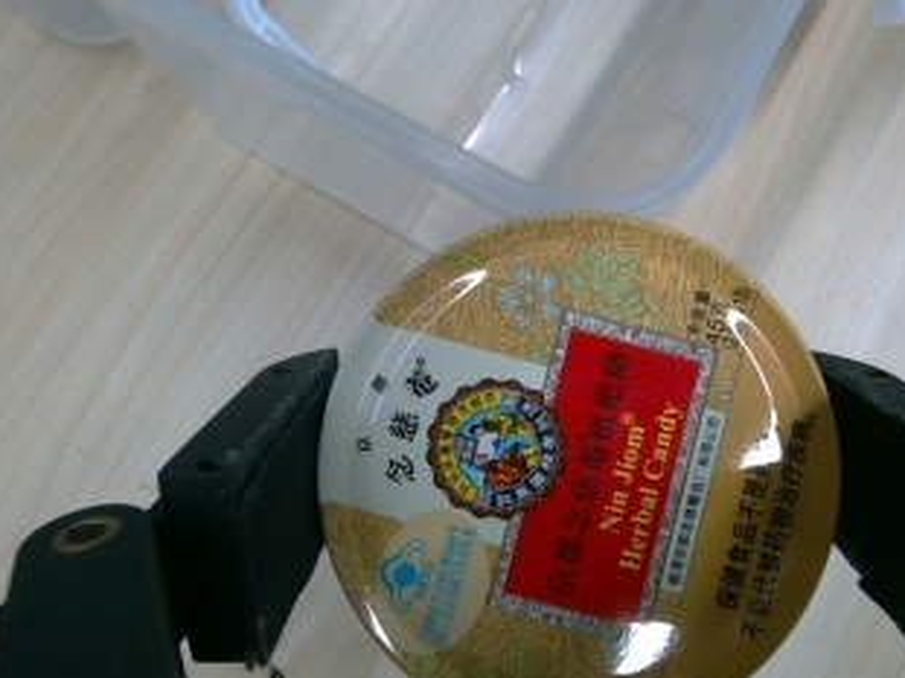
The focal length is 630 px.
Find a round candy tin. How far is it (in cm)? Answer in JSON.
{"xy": [577, 452], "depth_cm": 8.0}
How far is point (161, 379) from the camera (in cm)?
22.2
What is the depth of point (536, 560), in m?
0.080
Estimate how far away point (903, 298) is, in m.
0.229
